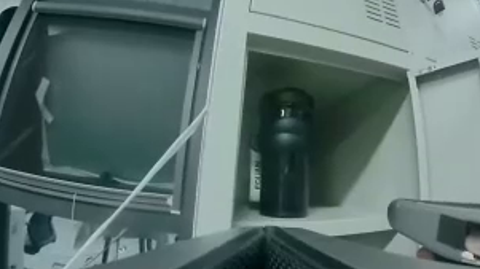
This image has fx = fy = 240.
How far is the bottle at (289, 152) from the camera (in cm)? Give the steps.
Physical size: about 7.7 cm
Edge pixels: (258, 151), (310, 154)
Apparent size = sqrt((310 - 258)^2 + (154 - 151)^2) = 52 px
Distance from the camera = focal length * physical size / apparent size = 240 * 7.7 / 52 = 35.5 cm
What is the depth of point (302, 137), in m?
0.346
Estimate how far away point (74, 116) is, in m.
1.011
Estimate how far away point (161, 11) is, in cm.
103.3
